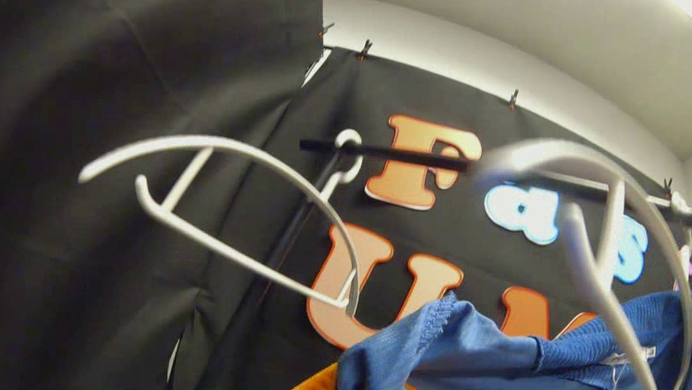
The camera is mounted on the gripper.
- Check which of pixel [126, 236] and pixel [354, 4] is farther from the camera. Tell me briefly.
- As for pixel [126, 236] and pixel [354, 4], the farther away is pixel [354, 4].
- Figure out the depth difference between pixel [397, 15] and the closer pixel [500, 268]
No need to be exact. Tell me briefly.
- The difference in camera distance, pixel [397, 15] minus pixel [500, 268], is 4 feet.
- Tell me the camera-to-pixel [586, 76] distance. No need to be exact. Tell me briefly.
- From the lens, pixel [586, 76] is about 5 feet away.
